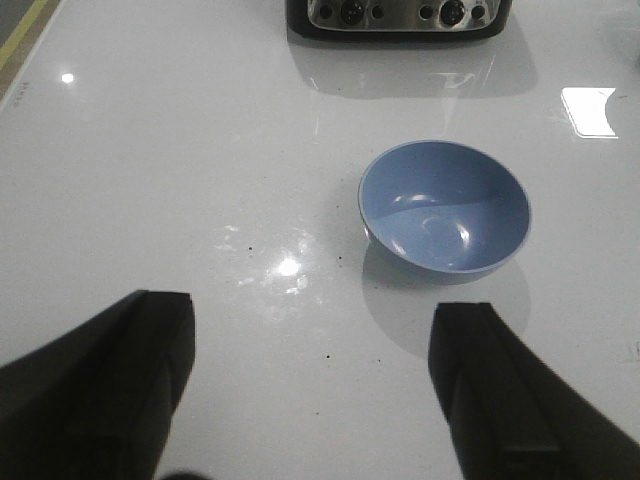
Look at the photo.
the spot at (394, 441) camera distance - 333 mm.
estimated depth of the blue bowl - 450 mm.
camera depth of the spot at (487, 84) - 563 mm.
